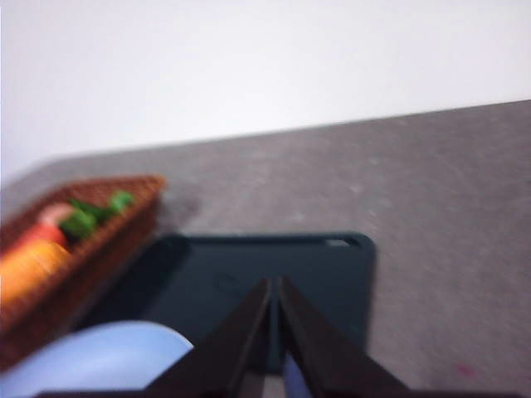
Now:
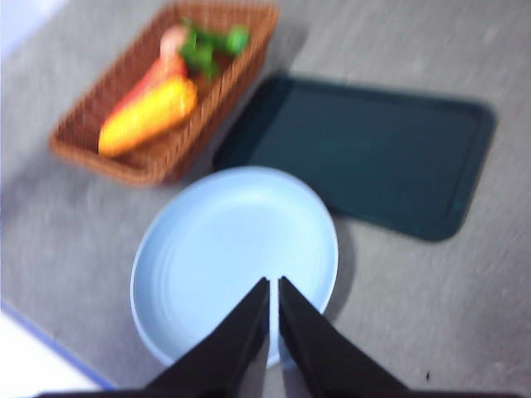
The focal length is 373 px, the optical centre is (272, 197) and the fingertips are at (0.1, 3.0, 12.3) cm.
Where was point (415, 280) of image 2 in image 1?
out of view
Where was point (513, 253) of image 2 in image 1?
[428, 376]
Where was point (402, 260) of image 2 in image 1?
out of view
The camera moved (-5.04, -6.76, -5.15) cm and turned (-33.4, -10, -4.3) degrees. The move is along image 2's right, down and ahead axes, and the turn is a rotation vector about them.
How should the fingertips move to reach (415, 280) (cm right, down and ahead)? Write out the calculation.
Same point in image 1: out of view, so can't triangulate
Estimated depth ≈ 30.7 cm
Right of the camera = (x − centre x) × depth / focal length = (415 − 272) × 30.7 / 373 = 11.8 cm
Down from the camera = (y − centre y) × depth / focal length = (280 − 197) × 30.7 / 373 = 6.8 cm
From the fingertips = (right, down, depth) − fingertips = (11.8, 6.8, 30.7) − (0.1, 3.0, 12.3) = (11.7, 3.8, 18.4) cm
Between the fingers? no
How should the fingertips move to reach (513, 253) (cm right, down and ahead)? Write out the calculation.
Same point in image 1: (428, 376)
Lens distortion: small
Without the rotation = (428, 376) rotated by (33.4, 10, 4.3) degrees = (485, 164)
Parallax in y = 164 − 253 = -89 px
Pixels from centre = 164 − 197 = -33 px
Depth = (focal length × move down − pixels from centre × move ahead) / parallax = (373 × (-6.76) − (-33) × (-5.15)) / (-89) = (-2521.48 − 169.95) / (-89) = -2691.43 / (-89) = 30.2 cm
Right of the camera = (x − centre x) × depth / focal length = (513 − 272) × 30.2 / 373 = 19.5 cm
Down from the camera = (y − centre y) × depth / focal length = (253 − 197) × 30.2 / 373 = 4.5 cm
From the fingertips = (right, down, depth) − fingertips = (19.5, 4.5, 30.2) − (0.1, 3.0, 12.3) = (19.4, 1.5, 17.9) cm
Between the fingers? no
